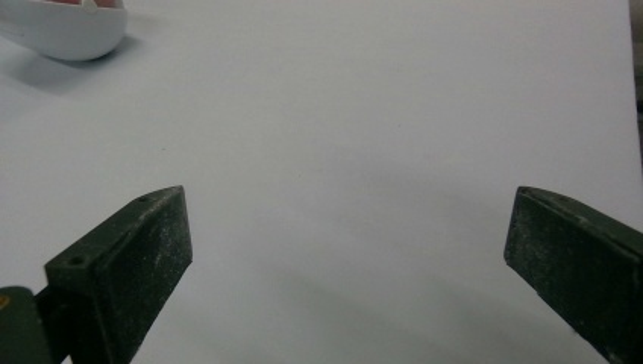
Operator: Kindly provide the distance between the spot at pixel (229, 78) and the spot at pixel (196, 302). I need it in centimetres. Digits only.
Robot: 16.2
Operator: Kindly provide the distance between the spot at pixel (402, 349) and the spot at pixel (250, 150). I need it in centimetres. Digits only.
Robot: 12.4
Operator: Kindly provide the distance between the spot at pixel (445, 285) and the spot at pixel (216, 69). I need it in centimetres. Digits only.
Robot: 21.5
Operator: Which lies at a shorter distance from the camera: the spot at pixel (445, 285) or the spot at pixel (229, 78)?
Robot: spot at pixel (445, 285)
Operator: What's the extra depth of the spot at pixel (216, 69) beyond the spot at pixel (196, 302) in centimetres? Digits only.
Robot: 11.5
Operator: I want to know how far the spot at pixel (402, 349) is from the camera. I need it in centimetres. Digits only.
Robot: 11.5
